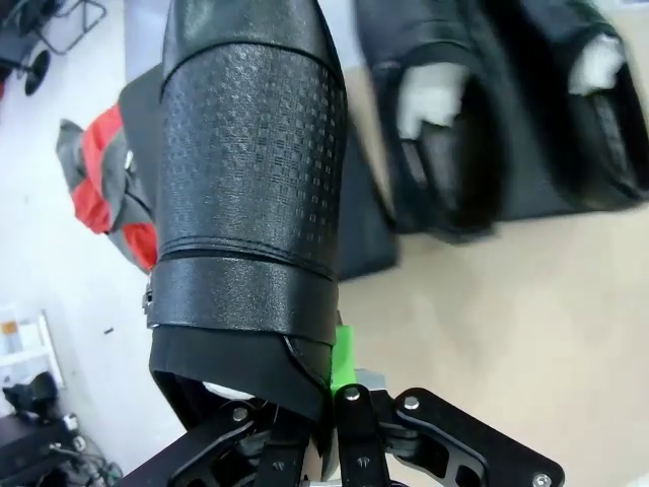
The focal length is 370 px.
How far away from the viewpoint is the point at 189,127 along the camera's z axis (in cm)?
10.3

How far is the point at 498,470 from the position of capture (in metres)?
0.07

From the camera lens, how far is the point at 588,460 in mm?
314

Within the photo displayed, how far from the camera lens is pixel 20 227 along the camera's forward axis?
1.88 metres

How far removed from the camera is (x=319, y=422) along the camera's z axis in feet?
0.33

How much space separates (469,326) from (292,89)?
0.32 metres

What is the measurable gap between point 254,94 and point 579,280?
0.37m

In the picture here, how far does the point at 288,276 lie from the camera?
10.1cm

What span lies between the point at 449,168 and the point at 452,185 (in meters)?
0.01

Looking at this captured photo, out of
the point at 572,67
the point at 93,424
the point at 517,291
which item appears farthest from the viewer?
the point at 93,424

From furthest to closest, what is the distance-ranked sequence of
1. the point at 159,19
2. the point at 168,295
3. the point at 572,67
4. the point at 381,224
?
the point at 159,19 > the point at 381,224 > the point at 572,67 > the point at 168,295

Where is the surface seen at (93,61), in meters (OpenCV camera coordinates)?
(-1.367, -1.105, 1.643)

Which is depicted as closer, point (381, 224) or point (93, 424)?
point (381, 224)

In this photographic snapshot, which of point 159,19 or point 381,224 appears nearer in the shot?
point 381,224

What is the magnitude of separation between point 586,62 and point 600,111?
3.8 cm

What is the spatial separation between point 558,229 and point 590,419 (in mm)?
228

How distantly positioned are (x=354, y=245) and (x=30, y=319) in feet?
8.57

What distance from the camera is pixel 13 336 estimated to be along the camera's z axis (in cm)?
178.3

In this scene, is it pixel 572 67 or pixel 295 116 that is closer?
pixel 295 116

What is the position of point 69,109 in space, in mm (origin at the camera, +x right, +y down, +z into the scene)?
(-1543, -844, 1704)

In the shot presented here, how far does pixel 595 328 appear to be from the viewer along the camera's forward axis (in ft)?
1.04

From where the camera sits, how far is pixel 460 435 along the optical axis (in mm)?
83

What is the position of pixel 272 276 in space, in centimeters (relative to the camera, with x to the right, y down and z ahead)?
(-1.5, 0.7, 9.8)
